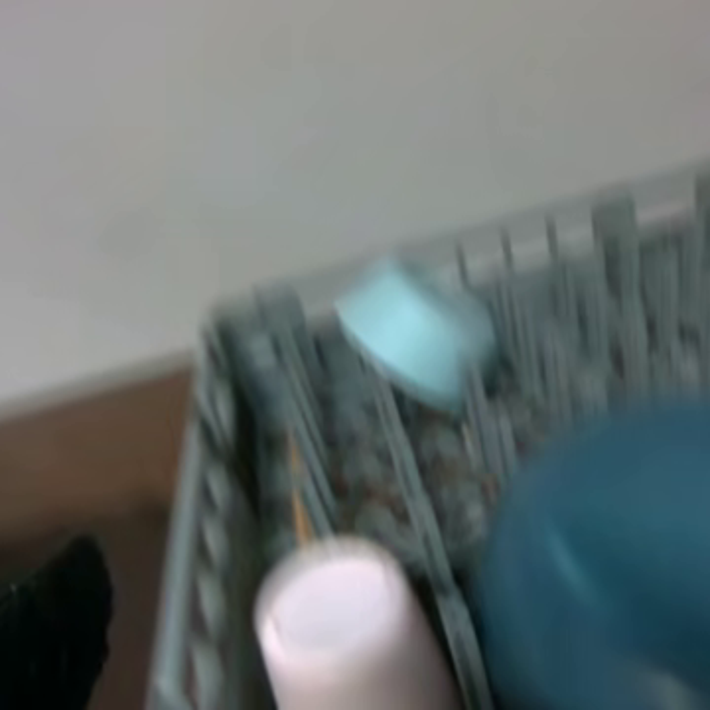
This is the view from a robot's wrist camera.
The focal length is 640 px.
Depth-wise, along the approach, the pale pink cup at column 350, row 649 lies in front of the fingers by 8.2 centimeters.
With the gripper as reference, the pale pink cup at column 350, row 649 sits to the left.
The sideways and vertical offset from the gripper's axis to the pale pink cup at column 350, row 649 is 2.1 centimeters left and 10.9 centimeters down.
